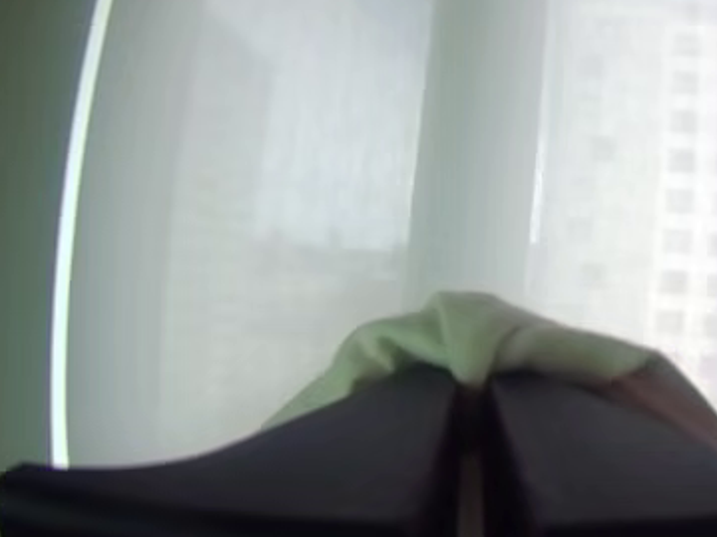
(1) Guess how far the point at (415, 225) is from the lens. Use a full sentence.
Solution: The distance between the lens and the point at (415, 225) is 79.8 centimeters.
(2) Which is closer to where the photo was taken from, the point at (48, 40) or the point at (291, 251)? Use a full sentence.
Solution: Of the point at (48, 40) and the point at (291, 251), the shallower in depth is the point at (291, 251).
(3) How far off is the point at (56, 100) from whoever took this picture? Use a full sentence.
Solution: The camera sees the point at (56, 100) at a depth of 97.2 centimeters.
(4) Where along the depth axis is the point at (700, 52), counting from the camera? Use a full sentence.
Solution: From the viewpoint of this photo, the point at (700, 52) is 69.0 centimeters away.
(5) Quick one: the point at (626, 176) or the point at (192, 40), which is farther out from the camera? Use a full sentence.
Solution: Of the point at (192, 40) and the point at (626, 176), the camera is farther from the point at (192, 40).
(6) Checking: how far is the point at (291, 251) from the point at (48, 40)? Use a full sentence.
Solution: The real-world distance between the point at (291, 251) and the point at (48, 40) is approximately 55.6 centimeters.
